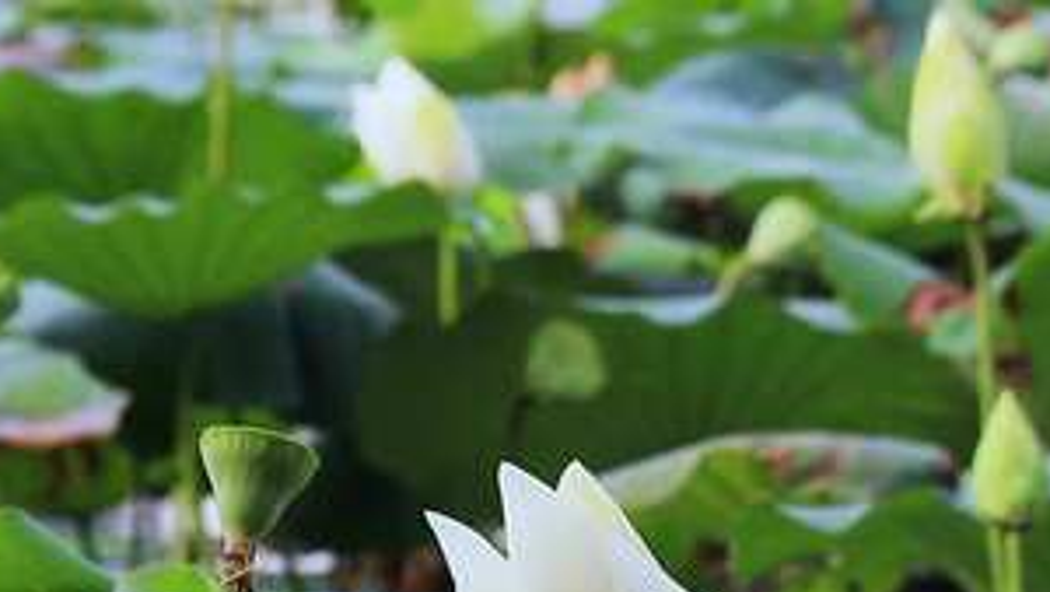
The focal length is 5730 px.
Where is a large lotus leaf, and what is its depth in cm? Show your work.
Position in the image: (635, 394)
Endpoints: (362, 408), (950, 373)
Size in pixels = √((950 - 362)² + (408 - 373)²) = 589 px
Real size ≈ 47.2 cm
Depth = focal length · real size / size in pixels = 5730 · 47.2 / 589 = 459.2 cm
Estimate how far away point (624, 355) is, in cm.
450.3
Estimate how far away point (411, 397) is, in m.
4.666
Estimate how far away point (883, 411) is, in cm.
462.5
